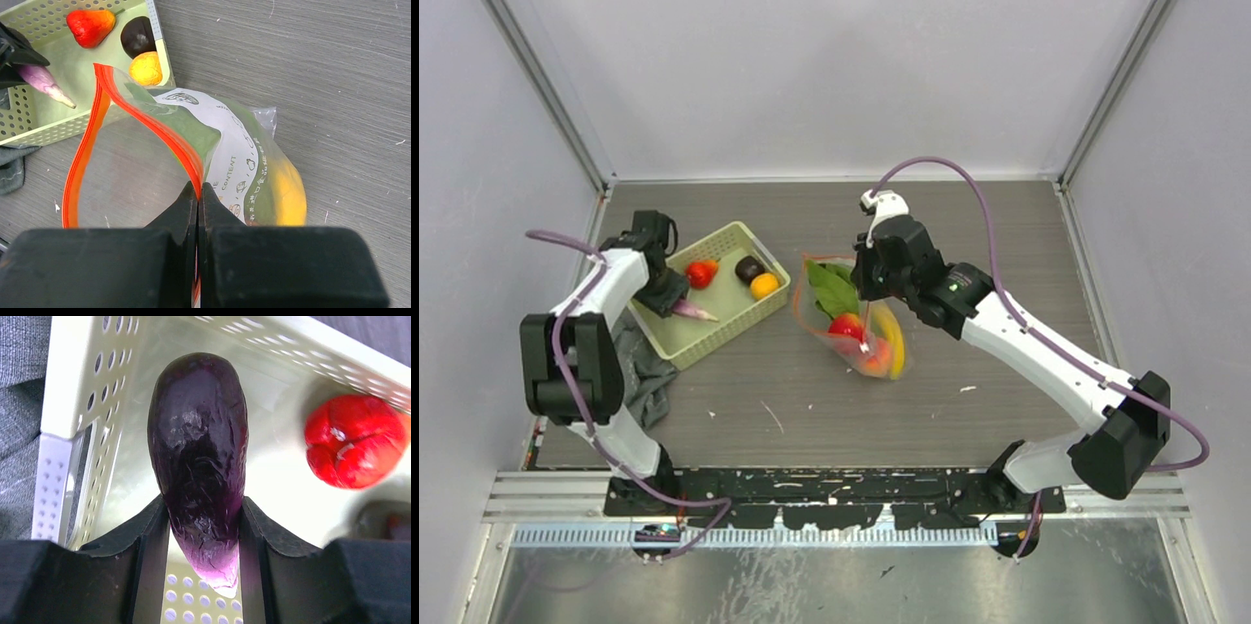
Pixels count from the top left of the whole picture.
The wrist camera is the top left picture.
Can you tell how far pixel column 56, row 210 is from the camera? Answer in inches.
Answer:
Roughly 17.1 inches from the viewpoint.
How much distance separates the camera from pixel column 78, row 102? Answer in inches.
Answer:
Roughly 17.4 inches from the viewpoint.
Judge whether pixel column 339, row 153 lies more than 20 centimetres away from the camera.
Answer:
yes
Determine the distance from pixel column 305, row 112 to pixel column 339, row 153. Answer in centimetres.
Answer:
I'd say 7.2 centimetres.
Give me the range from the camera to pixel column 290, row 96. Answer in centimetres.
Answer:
Its depth is about 36.7 centimetres.
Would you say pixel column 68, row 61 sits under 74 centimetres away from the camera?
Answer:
yes
